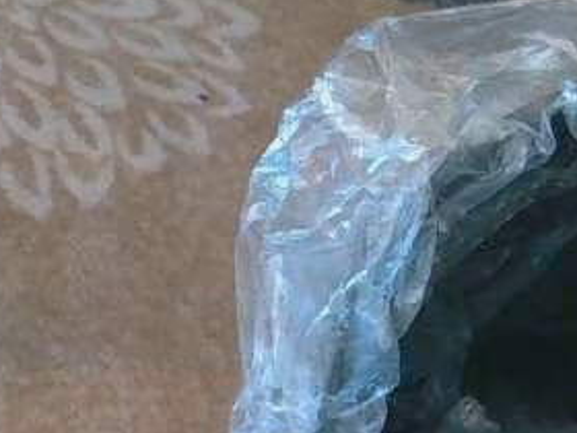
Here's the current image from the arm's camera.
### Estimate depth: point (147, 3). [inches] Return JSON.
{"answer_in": 27.1}

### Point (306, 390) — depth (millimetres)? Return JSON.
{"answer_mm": 155}

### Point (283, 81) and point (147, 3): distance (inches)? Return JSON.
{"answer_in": 5.1}

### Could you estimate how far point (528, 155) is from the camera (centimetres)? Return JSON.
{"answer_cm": 16.7}

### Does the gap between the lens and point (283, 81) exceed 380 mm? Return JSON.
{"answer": true}

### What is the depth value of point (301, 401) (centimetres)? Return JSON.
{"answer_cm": 15.5}

